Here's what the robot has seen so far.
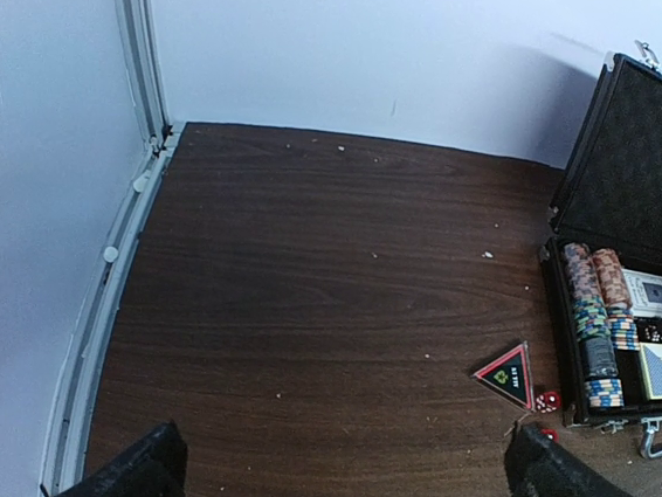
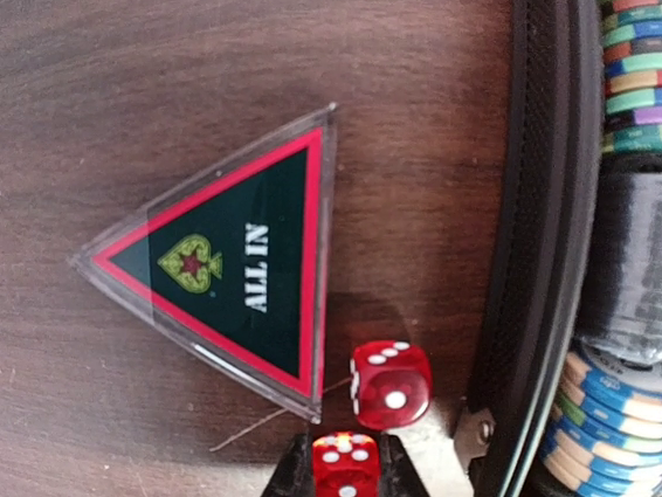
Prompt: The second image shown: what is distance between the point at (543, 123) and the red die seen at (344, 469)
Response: Approximately 8.8 cm.

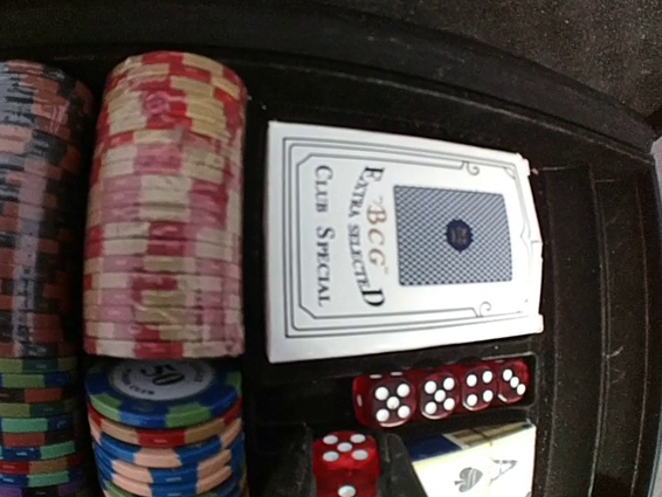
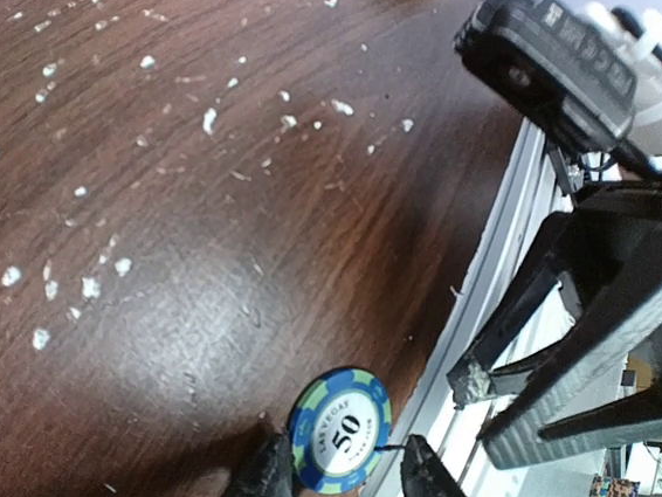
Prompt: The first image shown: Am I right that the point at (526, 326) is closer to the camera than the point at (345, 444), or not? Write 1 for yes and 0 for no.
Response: 0

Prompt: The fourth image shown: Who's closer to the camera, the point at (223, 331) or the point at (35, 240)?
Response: The point at (35, 240).

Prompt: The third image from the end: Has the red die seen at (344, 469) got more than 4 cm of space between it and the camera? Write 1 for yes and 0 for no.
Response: 1

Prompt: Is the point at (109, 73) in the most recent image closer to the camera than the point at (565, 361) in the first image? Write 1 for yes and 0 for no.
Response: 1

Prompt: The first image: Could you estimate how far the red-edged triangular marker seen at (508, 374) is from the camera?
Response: Approximately 31.7 cm.

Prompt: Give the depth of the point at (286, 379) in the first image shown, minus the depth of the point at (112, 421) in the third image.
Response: 23.1 cm.

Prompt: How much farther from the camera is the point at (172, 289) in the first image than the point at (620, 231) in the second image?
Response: 27.6 cm.

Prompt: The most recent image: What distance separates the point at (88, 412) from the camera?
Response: Approximately 6.6 cm.

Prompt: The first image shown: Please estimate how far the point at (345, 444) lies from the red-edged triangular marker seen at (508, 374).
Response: Approximately 15.8 cm.

